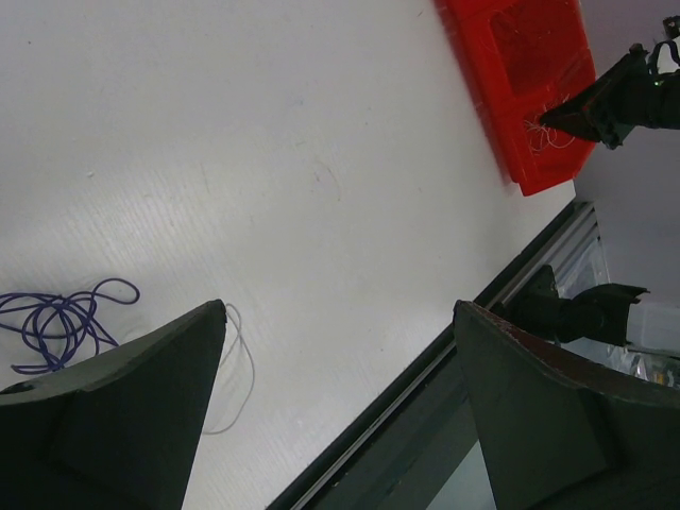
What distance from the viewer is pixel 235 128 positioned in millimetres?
333

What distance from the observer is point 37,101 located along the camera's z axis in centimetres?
25.3

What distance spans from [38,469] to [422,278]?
1.439 feet

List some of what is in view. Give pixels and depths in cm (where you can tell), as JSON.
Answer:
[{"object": "thin white strand", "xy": [253, 371]}, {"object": "red tray", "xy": [510, 117], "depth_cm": 52.0}]

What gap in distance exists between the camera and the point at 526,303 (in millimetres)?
591

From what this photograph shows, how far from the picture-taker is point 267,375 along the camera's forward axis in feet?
1.171

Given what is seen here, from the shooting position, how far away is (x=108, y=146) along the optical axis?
0.277m

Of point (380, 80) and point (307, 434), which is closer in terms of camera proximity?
point (307, 434)

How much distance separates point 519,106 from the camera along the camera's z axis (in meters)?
0.511

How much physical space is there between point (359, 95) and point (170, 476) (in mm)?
382

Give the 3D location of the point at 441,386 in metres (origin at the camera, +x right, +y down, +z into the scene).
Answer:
(0.119, 0.151, 0.502)

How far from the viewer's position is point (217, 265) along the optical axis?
32.6cm

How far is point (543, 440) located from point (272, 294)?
0.959 feet

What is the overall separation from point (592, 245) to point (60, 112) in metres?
0.818

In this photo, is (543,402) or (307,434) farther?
(307,434)

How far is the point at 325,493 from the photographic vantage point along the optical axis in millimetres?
400

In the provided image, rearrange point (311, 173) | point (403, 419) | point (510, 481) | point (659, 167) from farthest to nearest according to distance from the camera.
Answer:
point (659, 167)
point (403, 419)
point (311, 173)
point (510, 481)

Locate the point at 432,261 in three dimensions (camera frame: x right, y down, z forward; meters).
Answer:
(0.106, 0.001, 0.489)
